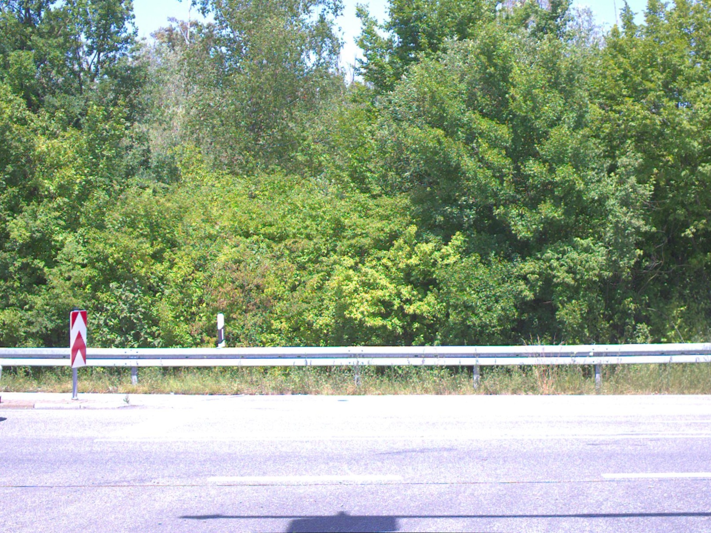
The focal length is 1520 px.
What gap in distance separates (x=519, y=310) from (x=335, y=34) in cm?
1487

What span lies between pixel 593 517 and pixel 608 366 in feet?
59.0

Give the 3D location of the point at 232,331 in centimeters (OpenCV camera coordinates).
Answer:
(-230, 120, 2844)

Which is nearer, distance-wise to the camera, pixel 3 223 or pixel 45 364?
pixel 45 364

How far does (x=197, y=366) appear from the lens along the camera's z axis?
26511 millimetres

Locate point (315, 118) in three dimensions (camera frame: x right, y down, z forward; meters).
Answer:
(-0.97, -3.59, 37.08)

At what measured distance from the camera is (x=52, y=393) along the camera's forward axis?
16657 millimetres

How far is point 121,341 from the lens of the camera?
93.4 ft

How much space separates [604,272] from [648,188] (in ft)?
5.39

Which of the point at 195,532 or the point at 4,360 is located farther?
the point at 4,360

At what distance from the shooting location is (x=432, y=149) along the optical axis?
1062 inches

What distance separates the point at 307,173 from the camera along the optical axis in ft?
126

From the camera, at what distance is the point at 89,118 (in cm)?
3332

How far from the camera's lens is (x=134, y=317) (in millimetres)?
28395

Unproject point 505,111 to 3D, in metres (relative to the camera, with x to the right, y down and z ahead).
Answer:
(2.68, -2.74, 27.10)

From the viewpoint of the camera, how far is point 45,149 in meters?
29.4

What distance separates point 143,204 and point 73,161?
1.73 m

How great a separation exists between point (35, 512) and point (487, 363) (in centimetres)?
1573

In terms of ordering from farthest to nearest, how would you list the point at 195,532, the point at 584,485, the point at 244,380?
the point at 244,380, the point at 584,485, the point at 195,532

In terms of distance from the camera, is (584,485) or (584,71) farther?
(584,71)

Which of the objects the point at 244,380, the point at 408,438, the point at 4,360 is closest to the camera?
the point at 408,438

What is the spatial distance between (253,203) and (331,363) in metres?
8.71

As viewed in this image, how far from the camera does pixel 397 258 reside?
27.5 meters
